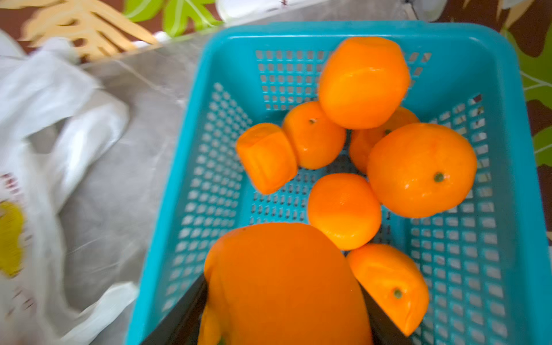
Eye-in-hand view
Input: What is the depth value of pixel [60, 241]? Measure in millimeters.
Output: 263
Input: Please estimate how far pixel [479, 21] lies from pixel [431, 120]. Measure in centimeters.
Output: 18.1
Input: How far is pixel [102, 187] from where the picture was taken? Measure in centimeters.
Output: 29.1
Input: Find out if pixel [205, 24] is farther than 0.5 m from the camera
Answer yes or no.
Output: No.
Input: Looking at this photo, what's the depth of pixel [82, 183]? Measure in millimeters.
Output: 297
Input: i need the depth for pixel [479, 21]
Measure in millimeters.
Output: 259
